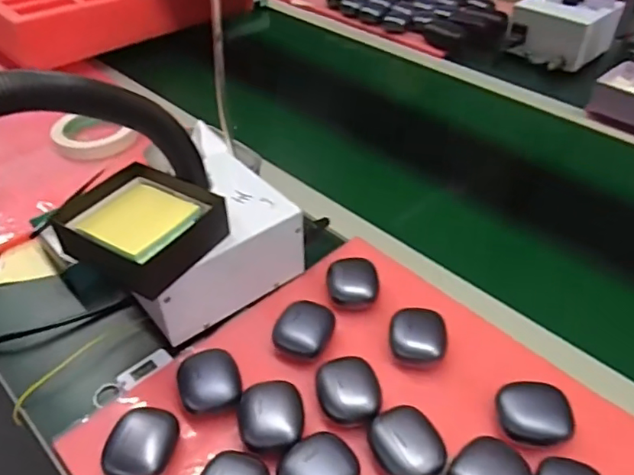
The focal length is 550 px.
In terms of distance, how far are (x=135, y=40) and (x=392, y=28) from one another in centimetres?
47.8

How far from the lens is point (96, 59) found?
95.6 cm

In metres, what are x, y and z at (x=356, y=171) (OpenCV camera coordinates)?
(0.082, -0.137, 1.146)

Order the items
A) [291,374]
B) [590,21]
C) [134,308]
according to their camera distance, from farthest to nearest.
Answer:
[590,21], [134,308], [291,374]

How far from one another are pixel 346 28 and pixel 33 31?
0.561 m

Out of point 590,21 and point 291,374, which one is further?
point 590,21

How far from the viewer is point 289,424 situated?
41.7 centimetres

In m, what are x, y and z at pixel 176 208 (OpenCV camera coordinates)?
(-0.126, -0.026, 0.492)

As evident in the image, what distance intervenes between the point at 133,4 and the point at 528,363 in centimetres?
83.0

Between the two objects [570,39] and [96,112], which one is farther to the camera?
[570,39]

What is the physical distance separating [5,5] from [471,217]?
0.863 metres

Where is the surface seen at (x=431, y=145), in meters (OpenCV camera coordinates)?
(0.220, -0.178, 1.066)

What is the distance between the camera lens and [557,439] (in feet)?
1.371

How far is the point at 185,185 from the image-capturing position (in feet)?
1.573

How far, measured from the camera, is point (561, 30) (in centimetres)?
92.2

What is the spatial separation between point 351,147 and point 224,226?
0.692 metres

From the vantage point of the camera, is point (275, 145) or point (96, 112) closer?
point (96, 112)

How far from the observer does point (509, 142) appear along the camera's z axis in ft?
3.161

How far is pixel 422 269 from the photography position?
579mm

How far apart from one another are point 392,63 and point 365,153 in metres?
0.184

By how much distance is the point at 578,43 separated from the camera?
35.43 inches

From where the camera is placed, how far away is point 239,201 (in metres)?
0.518

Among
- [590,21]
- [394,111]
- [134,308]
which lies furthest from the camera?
[394,111]
